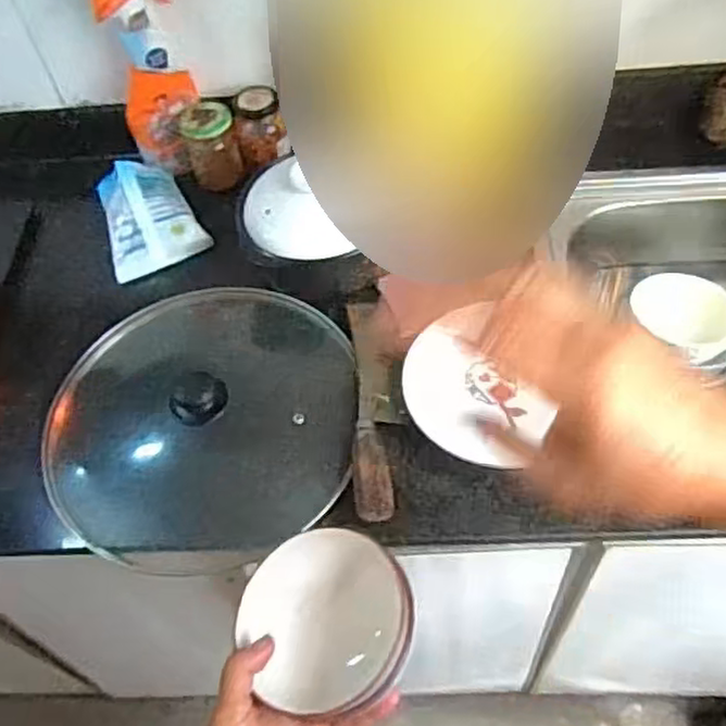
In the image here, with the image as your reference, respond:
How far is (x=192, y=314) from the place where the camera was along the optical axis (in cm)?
85.8

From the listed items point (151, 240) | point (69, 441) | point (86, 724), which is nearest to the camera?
point (69, 441)

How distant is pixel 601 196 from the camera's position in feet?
2.97

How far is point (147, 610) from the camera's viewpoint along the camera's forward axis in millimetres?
1340

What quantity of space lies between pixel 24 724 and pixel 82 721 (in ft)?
0.32

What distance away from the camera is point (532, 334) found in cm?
28.0

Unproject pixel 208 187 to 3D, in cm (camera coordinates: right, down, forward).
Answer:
(-19.9, -22.5, 94.4)

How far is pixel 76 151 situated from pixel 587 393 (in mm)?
928

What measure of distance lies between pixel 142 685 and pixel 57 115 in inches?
38.51

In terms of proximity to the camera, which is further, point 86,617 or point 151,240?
point 86,617

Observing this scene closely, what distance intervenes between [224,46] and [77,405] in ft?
1.53

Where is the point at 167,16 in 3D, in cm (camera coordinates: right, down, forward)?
(-23.0, -40.9, 86.8)

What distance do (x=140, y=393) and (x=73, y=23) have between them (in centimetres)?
44.9

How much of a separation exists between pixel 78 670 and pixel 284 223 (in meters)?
0.93

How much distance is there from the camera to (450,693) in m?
1.21

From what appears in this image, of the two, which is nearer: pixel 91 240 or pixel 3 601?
pixel 91 240

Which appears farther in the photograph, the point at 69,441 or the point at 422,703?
the point at 422,703

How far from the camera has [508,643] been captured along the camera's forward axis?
1027mm

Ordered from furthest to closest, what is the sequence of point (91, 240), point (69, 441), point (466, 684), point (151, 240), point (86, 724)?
point (86, 724) → point (466, 684) → point (91, 240) → point (151, 240) → point (69, 441)

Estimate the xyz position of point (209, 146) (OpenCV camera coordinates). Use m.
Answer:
(-0.190, -0.268, 0.910)

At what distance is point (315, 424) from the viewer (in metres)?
0.76

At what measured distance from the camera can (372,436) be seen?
71.0cm

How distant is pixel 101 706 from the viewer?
1.31m
